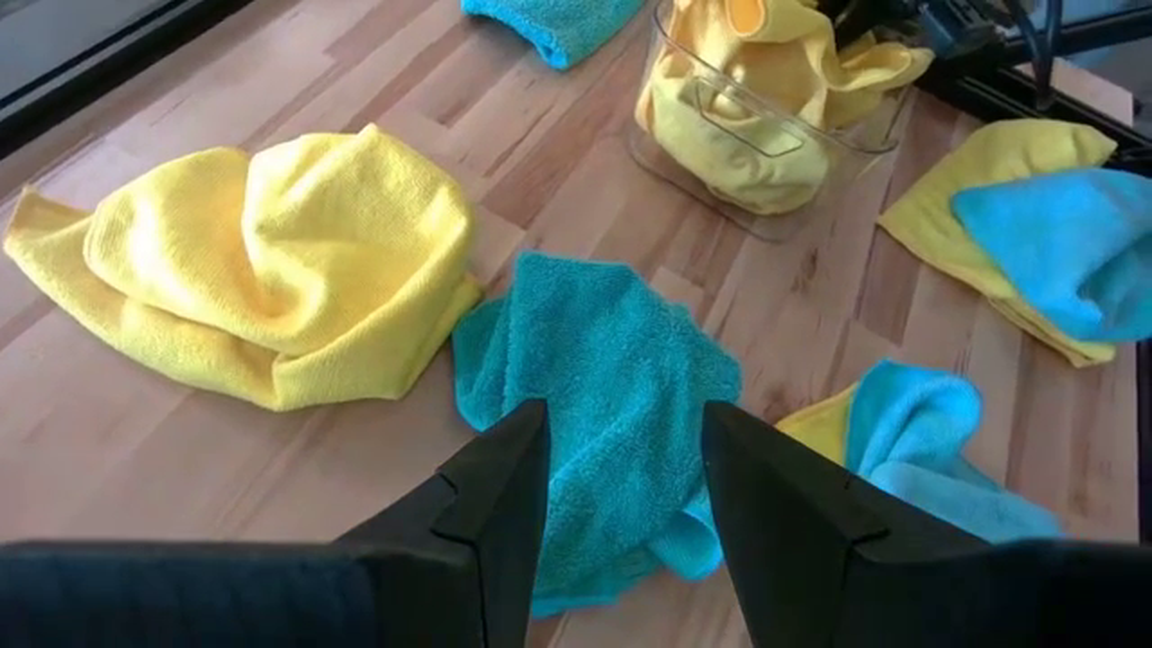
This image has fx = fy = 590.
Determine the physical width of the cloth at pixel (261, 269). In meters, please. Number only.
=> 0.206
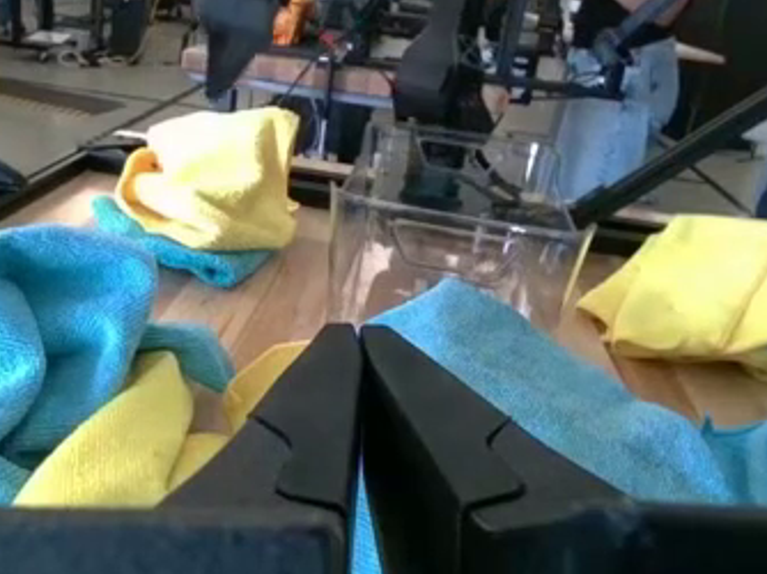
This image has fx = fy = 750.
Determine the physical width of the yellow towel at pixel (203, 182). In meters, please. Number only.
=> 0.135
